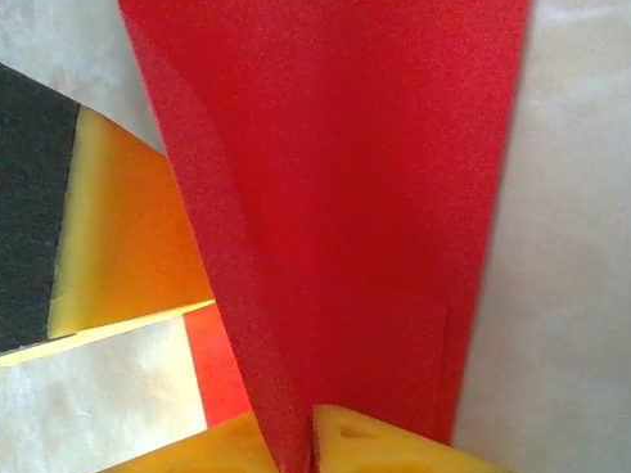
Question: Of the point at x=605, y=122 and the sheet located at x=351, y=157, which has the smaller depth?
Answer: point at x=605, y=122

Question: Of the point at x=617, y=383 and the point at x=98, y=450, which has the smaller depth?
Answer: point at x=617, y=383

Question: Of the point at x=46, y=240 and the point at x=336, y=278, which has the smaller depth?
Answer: point at x=46, y=240

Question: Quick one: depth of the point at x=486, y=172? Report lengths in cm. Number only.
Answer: 8.4

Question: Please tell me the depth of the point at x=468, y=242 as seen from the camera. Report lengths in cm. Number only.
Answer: 8.6

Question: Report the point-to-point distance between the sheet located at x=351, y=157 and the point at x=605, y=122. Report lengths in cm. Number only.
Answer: 4.5

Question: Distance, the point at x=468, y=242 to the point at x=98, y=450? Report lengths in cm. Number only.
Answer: 14.2

